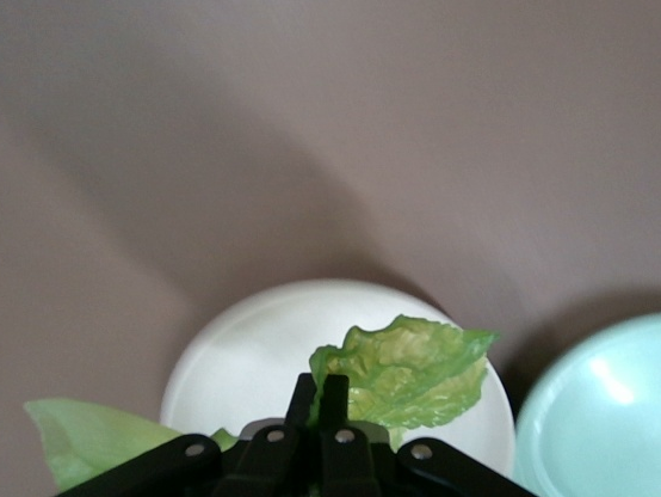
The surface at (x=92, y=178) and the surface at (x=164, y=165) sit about 4.7cm from each other.
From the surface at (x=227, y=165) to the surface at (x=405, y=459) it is 22.5cm.
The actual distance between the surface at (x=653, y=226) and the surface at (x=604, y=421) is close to 13.7cm.
